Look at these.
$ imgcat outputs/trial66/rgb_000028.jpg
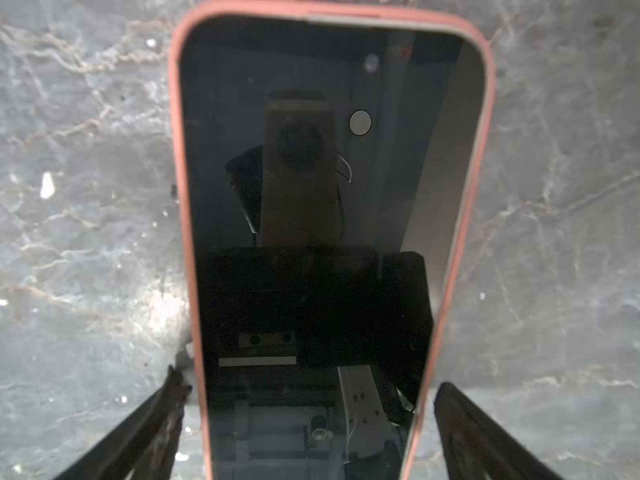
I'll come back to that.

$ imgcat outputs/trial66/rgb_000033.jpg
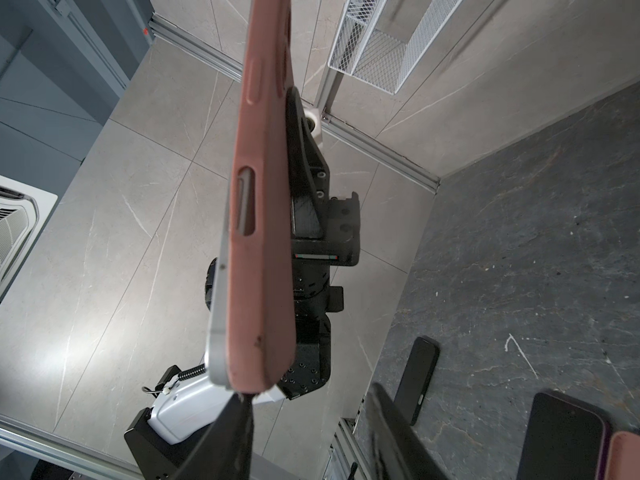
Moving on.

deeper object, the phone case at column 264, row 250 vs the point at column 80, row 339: The point at column 80, row 339
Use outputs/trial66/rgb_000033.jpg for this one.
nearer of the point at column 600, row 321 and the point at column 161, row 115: The point at column 600, row 321
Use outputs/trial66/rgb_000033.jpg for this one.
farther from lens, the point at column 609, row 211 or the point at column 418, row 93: The point at column 418, row 93
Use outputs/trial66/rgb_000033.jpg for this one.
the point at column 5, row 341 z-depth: 630 mm
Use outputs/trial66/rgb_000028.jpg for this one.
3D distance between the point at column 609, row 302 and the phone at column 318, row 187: 111 mm
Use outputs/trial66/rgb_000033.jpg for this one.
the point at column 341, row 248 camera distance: 182 mm
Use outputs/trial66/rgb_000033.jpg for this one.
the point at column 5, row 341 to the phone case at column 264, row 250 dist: 967 mm
